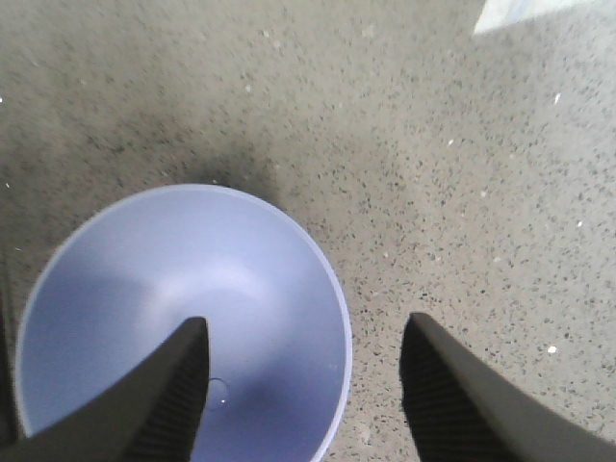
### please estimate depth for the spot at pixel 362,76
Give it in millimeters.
320 mm

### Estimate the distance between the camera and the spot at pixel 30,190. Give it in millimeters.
314 mm

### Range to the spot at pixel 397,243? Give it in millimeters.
290 mm

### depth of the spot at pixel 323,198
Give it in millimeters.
299 mm

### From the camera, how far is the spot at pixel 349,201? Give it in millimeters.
298 mm

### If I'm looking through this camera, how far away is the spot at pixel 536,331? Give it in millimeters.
273 mm

